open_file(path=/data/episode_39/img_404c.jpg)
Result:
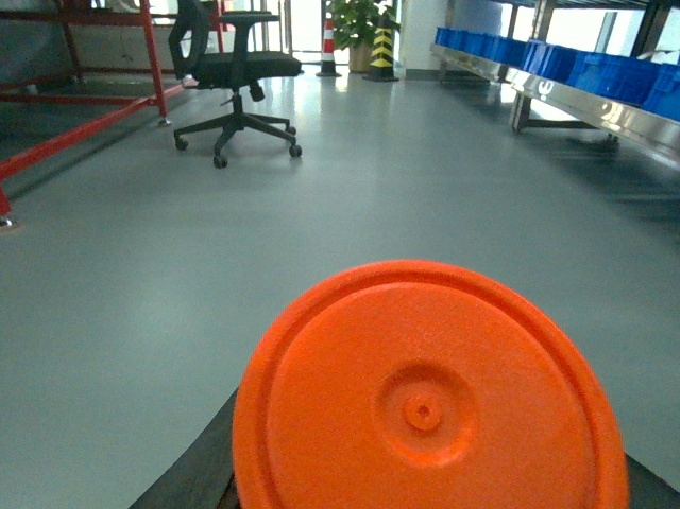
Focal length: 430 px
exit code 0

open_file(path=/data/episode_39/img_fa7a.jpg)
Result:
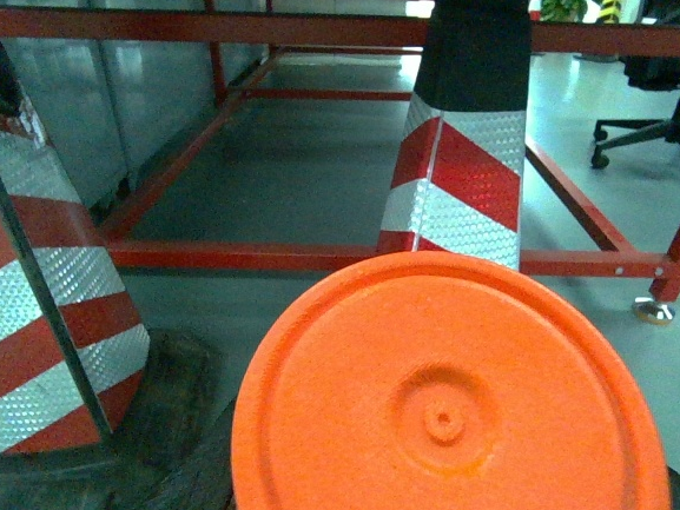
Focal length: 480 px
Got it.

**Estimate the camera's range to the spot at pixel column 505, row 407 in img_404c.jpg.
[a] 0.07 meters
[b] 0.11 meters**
a

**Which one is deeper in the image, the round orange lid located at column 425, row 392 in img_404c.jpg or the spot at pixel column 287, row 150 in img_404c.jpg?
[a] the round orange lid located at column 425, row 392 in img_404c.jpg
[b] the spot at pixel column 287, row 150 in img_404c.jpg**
b

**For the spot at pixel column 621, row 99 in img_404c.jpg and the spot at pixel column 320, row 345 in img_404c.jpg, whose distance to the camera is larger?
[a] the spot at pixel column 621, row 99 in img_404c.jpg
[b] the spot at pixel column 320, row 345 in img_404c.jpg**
a

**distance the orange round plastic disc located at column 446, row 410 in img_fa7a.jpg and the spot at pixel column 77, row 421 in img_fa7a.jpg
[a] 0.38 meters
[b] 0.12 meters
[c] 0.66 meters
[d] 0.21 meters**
c

